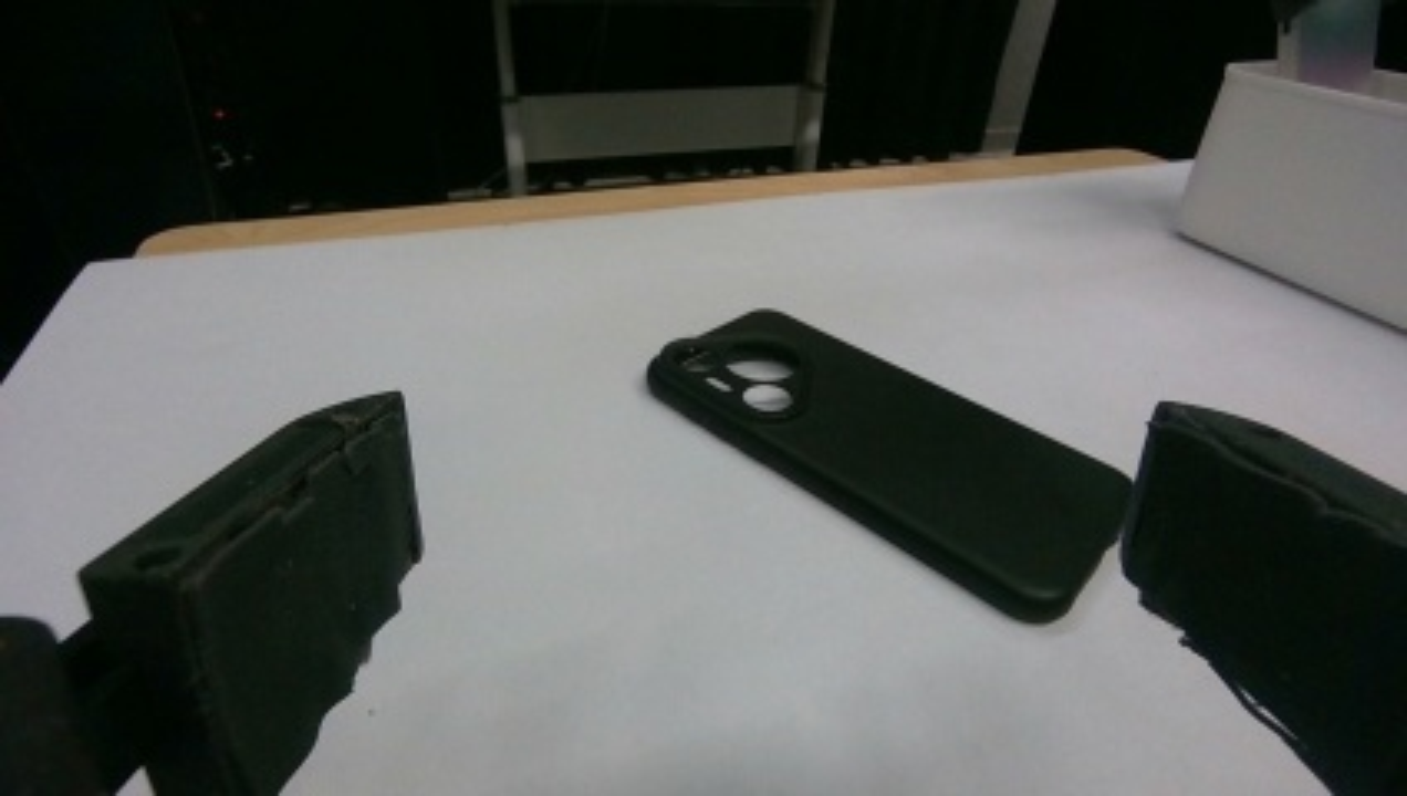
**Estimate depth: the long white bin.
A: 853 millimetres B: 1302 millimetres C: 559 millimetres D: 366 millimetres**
D: 366 millimetres

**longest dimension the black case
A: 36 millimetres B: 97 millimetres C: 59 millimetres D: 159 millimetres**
D: 159 millimetres

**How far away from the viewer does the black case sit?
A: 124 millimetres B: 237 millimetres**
B: 237 millimetres

